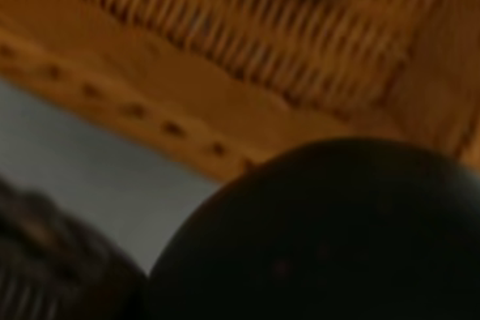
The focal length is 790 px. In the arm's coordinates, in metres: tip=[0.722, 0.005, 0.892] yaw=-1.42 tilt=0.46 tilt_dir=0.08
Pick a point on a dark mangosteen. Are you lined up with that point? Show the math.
Dark mangosteen: at (360, 271)
Spot straight below the gripper: (355, 297)
Offset right in the image: about -0.002 m
Offset up in the image: about 0.010 m
Image right, in the arm's axes = (cos(yaw), sin(yaw)) = (cos(-1.42), sin(-1.42)) = (0.150, -0.989)
Image up, in the arm's axes = (-sin(yaw), cos(yaw)) = (0.989, 0.150)
Move = offset right * image right + offset up * image up = -0.002 * (0.150, -0.989) + 0.010 * (0.989, 0.150) = (0.010, 0.003) m
Target = tip + move = (0.722, 0.005) + (0.010, 0.003) = (0.732, 0.008) m
Distance to move = sqrt(0.010^2 + 0.003^2) = 0.010 m
Lined up (within 0.02 m)? 0.010 < 0.02, so yes
